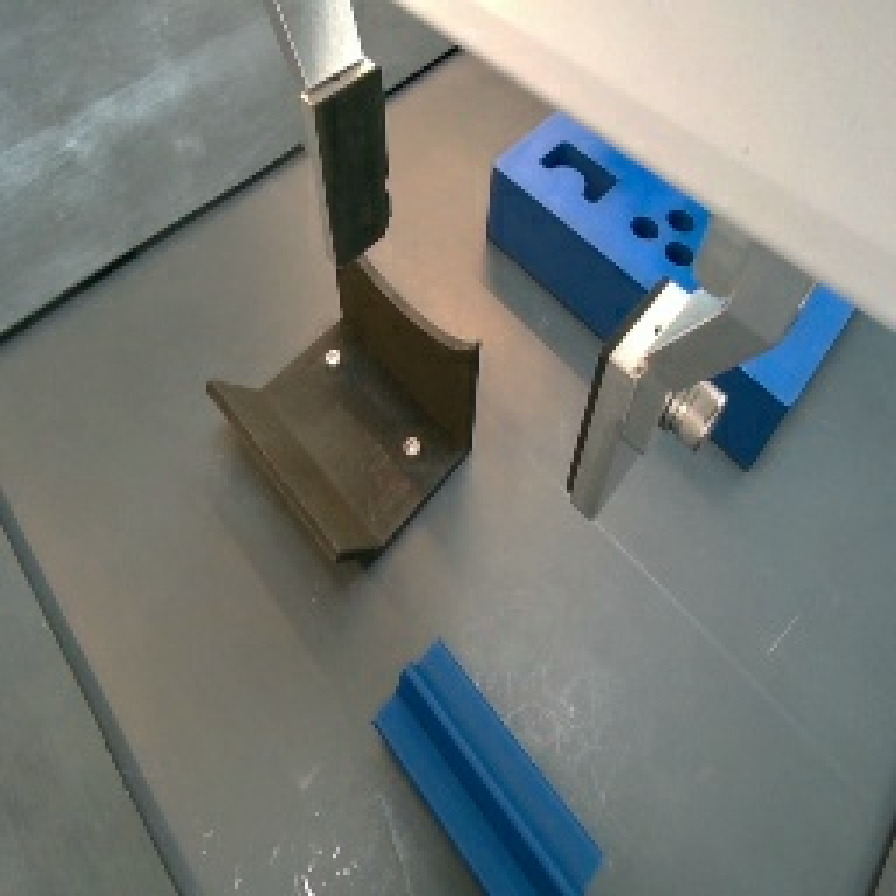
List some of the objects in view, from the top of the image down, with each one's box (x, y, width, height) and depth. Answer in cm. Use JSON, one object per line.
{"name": "blue block with holes", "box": [486, 116, 368, 353], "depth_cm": 36.5}
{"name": "black plastic bracket", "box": [206, 259, 274, 301], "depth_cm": 34.8}
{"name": "blue plastic rail", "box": [374, 640, 228, 256], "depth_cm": 22.9}

